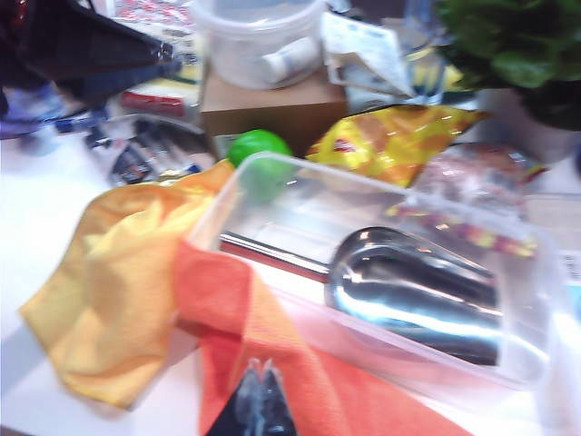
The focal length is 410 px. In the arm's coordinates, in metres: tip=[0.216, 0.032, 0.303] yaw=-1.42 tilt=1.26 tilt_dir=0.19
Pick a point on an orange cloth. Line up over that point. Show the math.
Orange cloth: pixel (390, 412)
Spot straight below the gripper: below the picture
Offset right in the picture ≈ 0.056 m
Offset up in the picture ≈ 0.067 m
Picture right, in the arm's axes = (cos(yaw), sin(yaw)) = (cos(-1.42), sin(-1.42)) = (0.150, -0.989)
Picture up, in the arm's axes = (-sin(yaw), cos(yaw)) = (0.989, 0.150)
Move = offset right * picture right + offset up * picture up = 0.056 * (0.150, -0.989) + 0.067 * (0.989, 0.150) = (0.075, -0.045) m
Target = tip + move = (0.216, 0.032) + (0.075, -0.045) = (0.291, -0.013) m
Distance to move = sqrt(0.075^2 + (-0.045)^2) = 0.087 m
Lined up to begin with (within 0.02 m)? 0.087 >= 0.02, so no
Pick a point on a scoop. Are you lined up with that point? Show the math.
Scoop: pixel (396, 281)
Spot straight below the gripper: below the picture
Offset right in the picture ≈ 0.072 m
Offset up in the picture ≈ 0.173 m
Picture right, in the arm's axes = (cos(yaw), sin(yaw)) = (cos(-1.42), sin(-1.42)) = (0.150, -0.989)
Picture up, in the arm's axes = (-sin(yaw), cos(yaw)) = (0.989, 0.150)
Move = offset right * picture right + offset up * picture up = 0.072 * (0.150, -0.989) + 0.173 * (0.989, 0.150) = (0.182, -0.045) m
Target = tip + move = (0.216, 0.032) + (0.182, -0.045) = (0.398, -0.013) m
Distance to move = sqrt(0.182^2 + (-0.045)^2) = 0.187 m
Lined up (within 0.02 m)? 0.187 >= 0.02, so no
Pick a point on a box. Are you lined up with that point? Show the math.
Box: pixel (301, 111)
Spot straight below the gripper: below the picture
Offset right in the picture ≈ -0.015 m
Offset up in the picture ≈ 0.376 m
Picture right, in the arm's axes = (cos(yaw), sin(yaw)) = (cos(-1.42), sin(-1.42)) = (0.150, -0.989)
Picture up, in the arm's axes = (-sin(yaw), cos(yaw)) = (0.989, 0.150)
Move = offset right * picture right + offset up * picture up = -0.015 * (0.150, -0.989) + 0.376 * (0.989, 0.150) = (0.370, 0.071) m
Target = tip + move = (0.216, 0.032) + (0.370, 0.071) = (0.586, 0.103) m
Distance to move = sqrt(0.370^2 + 0.071^2) = 0.377 m
Lined up (within 0.02 m)? 0.377 >= 0.02, so no
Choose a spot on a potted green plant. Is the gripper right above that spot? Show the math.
Potted green plant: pixel (519, 45)
Spot straight below the gripper: below the picture
Offset right in the picture ≈ 0.177 m
Offset up in the picture ≈ 0.303 m
Picture right, in the arm's axes = (cos(yaw), sin(yaw)) = (cos(-1.42), sin(-1.42)) = (0.150, -0.989)
Picture up, in the arm's axes = (-sin(yaw), cos(yaw)) = (0.989, 0.150)
Move = offset right * picture right + offset up * picture up = 0.177 * (0.150, -0.989) + 0.303 * (0.989, 0.150) = (0.326, -0.130) m
Target = tip + move = (0.216, 0.032) + (0.326, -0.130) = (0.542, -0.098) m
Distance to move = sqrt(0.326^2 + (-0.130)^2) = 0.351 m
Lined up (within 0.02 m)? 0.351 >= 0.02, so no
